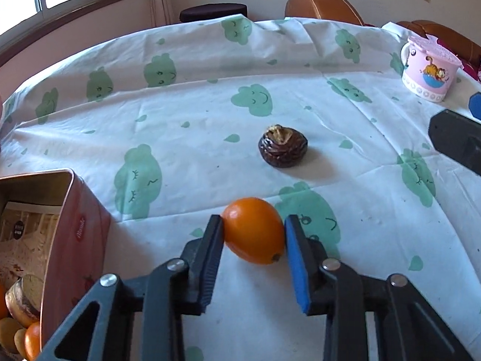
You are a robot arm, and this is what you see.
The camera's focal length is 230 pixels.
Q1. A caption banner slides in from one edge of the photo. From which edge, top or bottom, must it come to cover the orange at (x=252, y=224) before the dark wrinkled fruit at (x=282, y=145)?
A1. bottom

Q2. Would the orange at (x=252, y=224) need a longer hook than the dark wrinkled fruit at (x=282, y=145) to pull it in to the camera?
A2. no

